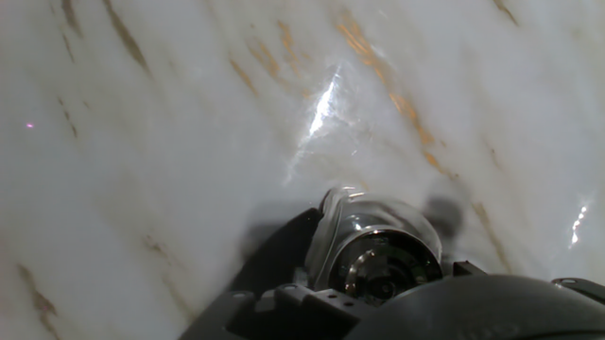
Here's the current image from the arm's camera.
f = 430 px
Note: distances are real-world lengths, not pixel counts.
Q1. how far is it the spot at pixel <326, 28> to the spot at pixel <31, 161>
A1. 20.9 centimetres

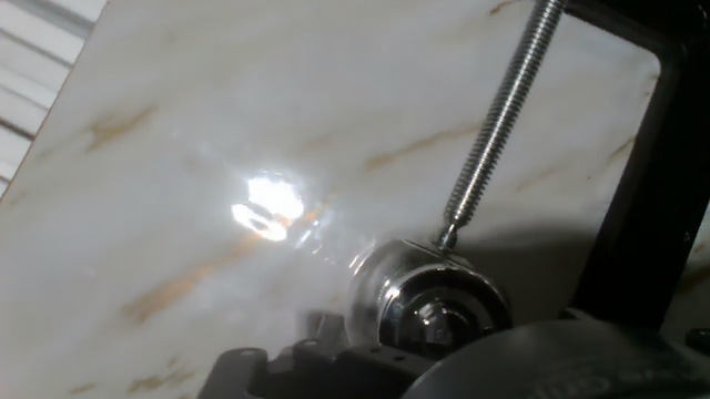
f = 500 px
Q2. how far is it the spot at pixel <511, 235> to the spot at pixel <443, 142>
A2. 6.5 centimetres

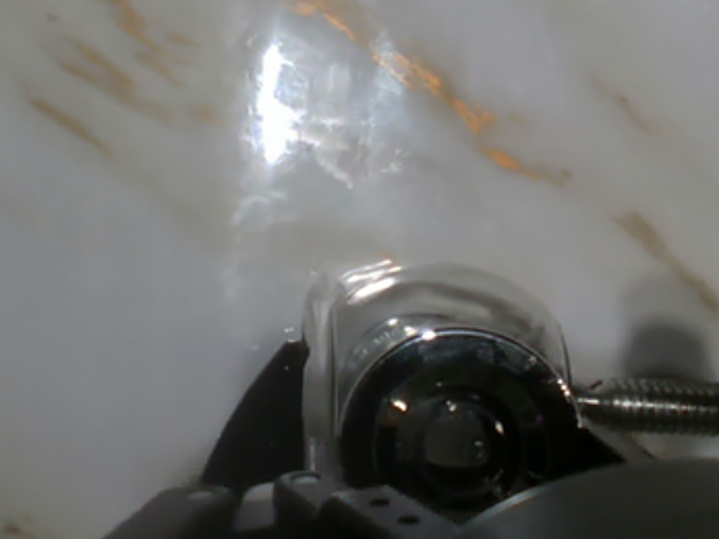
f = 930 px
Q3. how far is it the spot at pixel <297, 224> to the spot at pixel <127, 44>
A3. 7.6 centimetres

